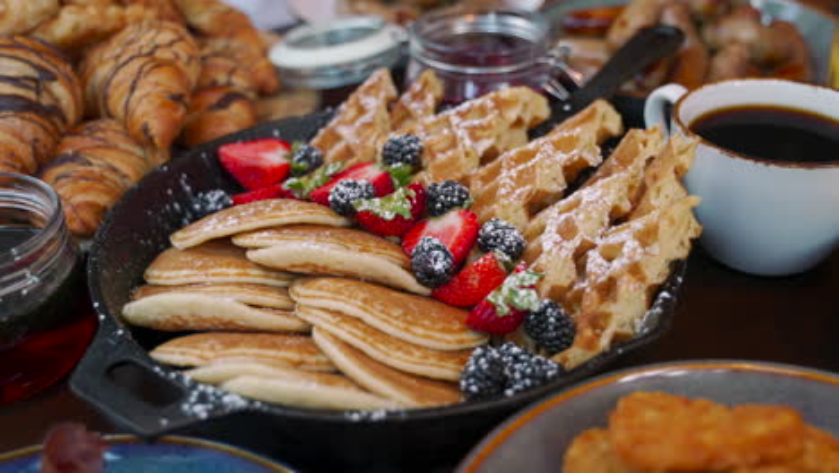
| longest side of the pancake at [391, 312] (millimetres) | 90 |
| the waffle at [587, 215] vs the glass jar of jam at [484, 52] nearer | waffle |
| breadth of the croissant at [144, 79] (millimetres) | 71 |
| the jar lid long side (millimetres) | 92 |
| camera depth of the jar lid (millimetres) | 778 |
